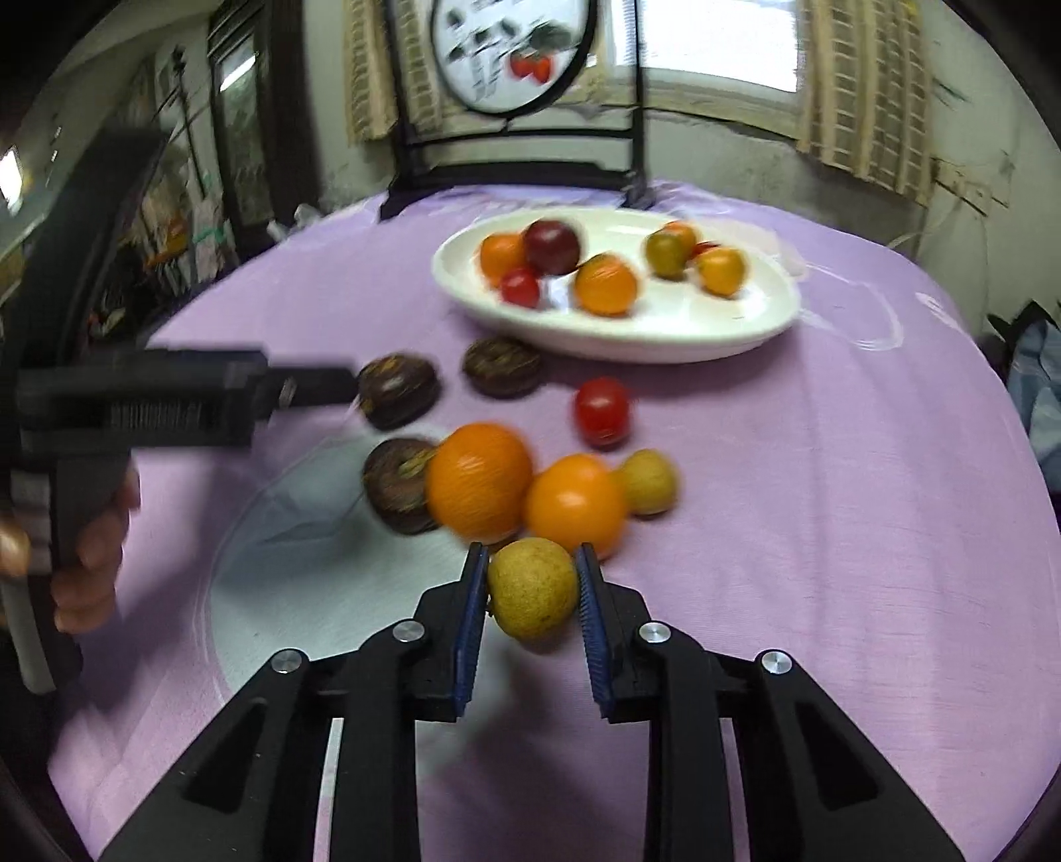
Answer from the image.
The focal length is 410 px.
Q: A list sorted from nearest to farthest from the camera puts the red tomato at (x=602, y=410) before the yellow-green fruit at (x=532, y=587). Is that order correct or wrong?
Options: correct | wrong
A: wrong
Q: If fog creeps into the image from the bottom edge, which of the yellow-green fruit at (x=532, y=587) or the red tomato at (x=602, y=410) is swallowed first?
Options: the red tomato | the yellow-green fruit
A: the yellow-green fruit
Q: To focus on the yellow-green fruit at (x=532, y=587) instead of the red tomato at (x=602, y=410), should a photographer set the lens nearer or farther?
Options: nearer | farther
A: nearer
